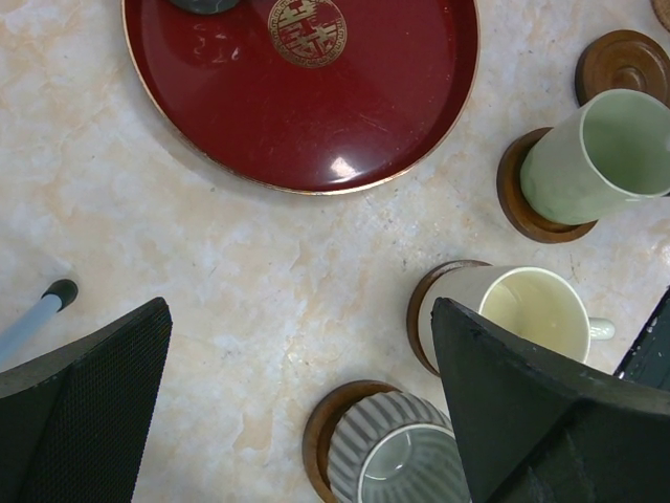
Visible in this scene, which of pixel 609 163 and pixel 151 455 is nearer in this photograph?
pixel 151 455

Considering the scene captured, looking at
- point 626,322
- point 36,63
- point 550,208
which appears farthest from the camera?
point 626,322

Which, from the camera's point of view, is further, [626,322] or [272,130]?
[626,322]

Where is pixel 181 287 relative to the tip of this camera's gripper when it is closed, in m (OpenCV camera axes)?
(-0.112, 0.010, 0.207)

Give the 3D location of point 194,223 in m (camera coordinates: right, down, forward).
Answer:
(-0.116, -0.023, 0.362)

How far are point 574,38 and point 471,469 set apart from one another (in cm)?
48.5

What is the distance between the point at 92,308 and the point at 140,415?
0.856 feet

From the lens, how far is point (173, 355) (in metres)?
0.35

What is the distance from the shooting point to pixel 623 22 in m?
0.48

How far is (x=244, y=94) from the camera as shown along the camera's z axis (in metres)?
0.38

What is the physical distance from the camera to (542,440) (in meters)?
0.09

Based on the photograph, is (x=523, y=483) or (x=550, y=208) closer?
(x=523, y=483)

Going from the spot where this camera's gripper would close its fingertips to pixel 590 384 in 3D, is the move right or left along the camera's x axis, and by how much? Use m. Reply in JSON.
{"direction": "right", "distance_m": 0.057}

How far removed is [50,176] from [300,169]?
199 millimetres

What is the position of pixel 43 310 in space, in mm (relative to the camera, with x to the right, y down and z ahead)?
(-197, 40, 289)

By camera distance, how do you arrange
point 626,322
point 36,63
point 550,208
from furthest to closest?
point 626,322 > point 550,208 > point 36,63

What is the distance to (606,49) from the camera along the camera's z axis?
18.25 inches

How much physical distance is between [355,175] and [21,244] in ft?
0.90

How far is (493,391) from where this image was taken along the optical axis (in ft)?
0.35

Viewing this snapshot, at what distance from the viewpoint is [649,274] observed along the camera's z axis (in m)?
0.47

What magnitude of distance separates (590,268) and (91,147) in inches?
18.28

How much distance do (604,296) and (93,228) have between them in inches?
18.44

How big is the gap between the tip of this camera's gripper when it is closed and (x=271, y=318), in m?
0.23

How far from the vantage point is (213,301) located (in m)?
0.36

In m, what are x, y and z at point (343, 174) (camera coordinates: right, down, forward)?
(0.007, -0.066, 0.392)

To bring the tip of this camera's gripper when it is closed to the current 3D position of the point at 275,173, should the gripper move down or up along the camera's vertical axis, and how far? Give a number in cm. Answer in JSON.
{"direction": "up", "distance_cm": 8.5}

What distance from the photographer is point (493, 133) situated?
1.434ft
